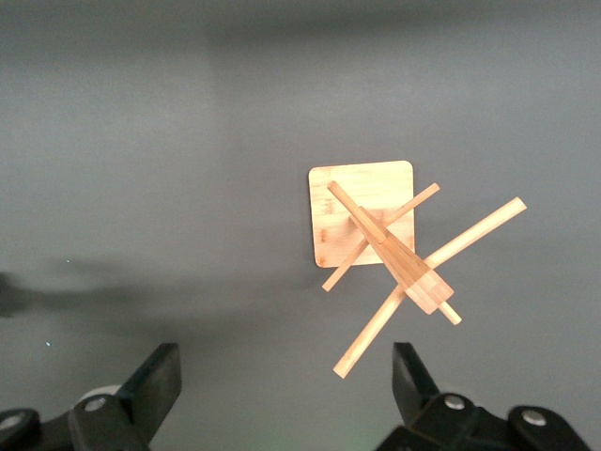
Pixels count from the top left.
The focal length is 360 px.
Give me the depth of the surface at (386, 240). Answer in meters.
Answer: approximately 0.353 m
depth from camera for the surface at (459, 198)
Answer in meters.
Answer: approximately 0.579 m
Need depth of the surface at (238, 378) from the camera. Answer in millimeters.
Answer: approximately 635 mm
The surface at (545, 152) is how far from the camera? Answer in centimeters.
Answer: approximately 56.6 cm
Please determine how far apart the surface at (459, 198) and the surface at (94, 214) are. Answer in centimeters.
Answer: approximately 58.8 cm
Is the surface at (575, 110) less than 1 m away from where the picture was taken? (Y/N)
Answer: Y
